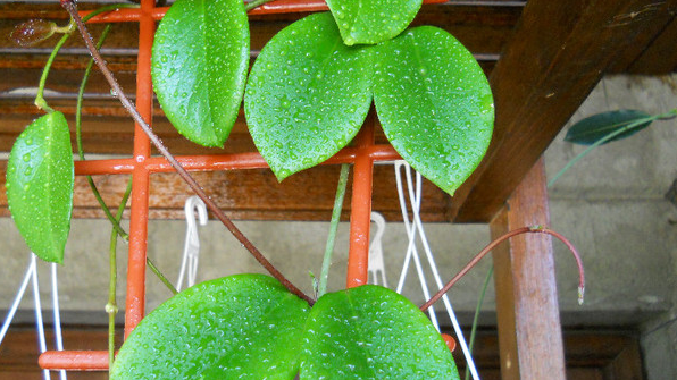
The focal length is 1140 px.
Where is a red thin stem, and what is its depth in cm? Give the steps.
Pixel: (169, 157)
Endpoints: (60, 0), (308, 302)
Size in pixels = sqrt((308 - 60)^2 + (302 - 0)^2) = 391 px
True size ≈ 19.6 cm
Depth = focal length * true size / size in pixels = 1140 * 19.6 / 391 = 57.1 cm
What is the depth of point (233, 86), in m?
0.560
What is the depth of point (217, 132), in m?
0.557
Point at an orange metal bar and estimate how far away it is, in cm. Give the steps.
Pixel: (225, 160)
Endpoints: (77, 169), (398, 153)
Size in pixels = sqrt((398 - 77)^2 + (169 - 153)^2) = 321 px
True size ≈ 17.0 cm
Depth = focal length * true size / size in pixels = 1140 * 17.0 / 321 = 60.4 cm
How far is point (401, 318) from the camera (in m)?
0.528
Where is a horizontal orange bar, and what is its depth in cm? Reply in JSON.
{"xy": [261, 10], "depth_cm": 63.1}
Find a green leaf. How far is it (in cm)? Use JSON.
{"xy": [203, 368], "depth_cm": 51.8}
